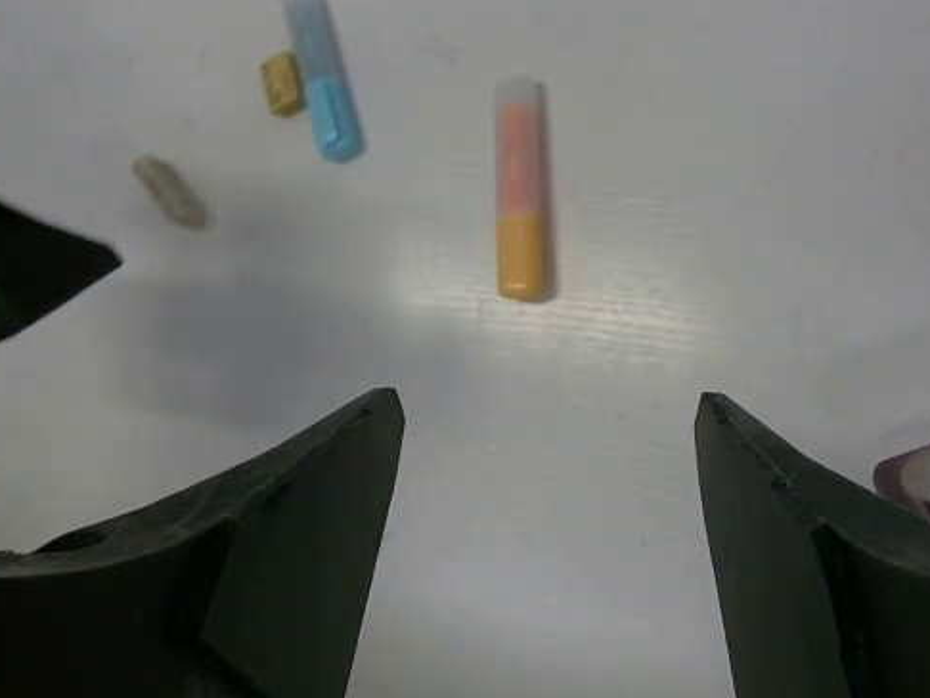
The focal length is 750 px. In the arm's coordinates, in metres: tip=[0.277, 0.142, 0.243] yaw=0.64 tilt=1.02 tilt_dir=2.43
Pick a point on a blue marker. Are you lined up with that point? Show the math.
Blue marker: at (330, 96)
Going straight down, the gripper lands at: (726, 402)
Error right in the picture ≈ -0.218 m
Error up in the picture ≈ 0.173 m
Picture right, in the arm's axes = (cos(yaw), sin(yaw)) = (cos(0.64), sin(0.64)) = (0.802, 0.597)
Picture up, in the arm's axes = (-sin(yaw), cos(yaw)) = (-0.597, 0.802)
Move = error right × picture right + error up × picture up = -0.218 × (0.802, 0.597) + 0.173 × (-0.597, 0.802) = (-0.278, 0.009) m
Target = tip + move = (0.277, 0.142) + (-0.278, 0.009) = (-0.001, 0.151) m
Length of the move = √((-0.278)² + 0.009²) = 0.278 m
Lined up (within 0.02 m)? 0.278 ≥ 0.02, so no
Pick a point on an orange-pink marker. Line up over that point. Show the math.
Orange-pink marker: at (521, 96)
Going straight down, the gripper lands at: (726, 402)
Error right in the picture ≈ -0.101 m
Error up in the picture ≈ 0.159 m
Picture right, in the arm's axes = (cos(yaw), sin(yaw)) = (cos(0.64), sin(0.64)) = (0.802, 0.597)
Picture up, in the arm's axes = (-sin(yaw), cos(yaw)) = (-0.597, 0.802)
Move = error right × picture right + error up × picture up = -0.101 × (0.802, 0.597) + 0.159 × (-0.597, 0.802) = (-0.176, 0.067) m
Target = tip + move = (0.277, 0.142) + (-0.176, 0.067) = (0.101, 0.209) m
Length of the move = √((-0.176)² + 0.067²) = 0.188 m
Lined up to begin with (within 0.02 m)? 0.188 ≥ 0.02, so no
